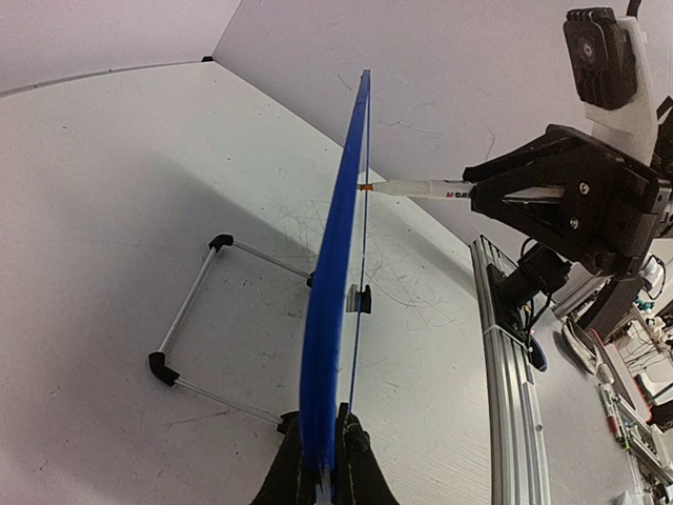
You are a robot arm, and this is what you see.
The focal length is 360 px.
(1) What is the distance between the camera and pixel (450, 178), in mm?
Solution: 726 millimetres
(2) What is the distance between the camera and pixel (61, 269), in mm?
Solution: 218 millimetres
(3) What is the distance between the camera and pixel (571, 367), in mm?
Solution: 626 millimetres
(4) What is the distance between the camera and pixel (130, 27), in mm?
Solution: 444 millimetres
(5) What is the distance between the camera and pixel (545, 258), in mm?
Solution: 510 millimetres
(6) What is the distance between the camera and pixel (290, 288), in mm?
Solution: 349 millimetres
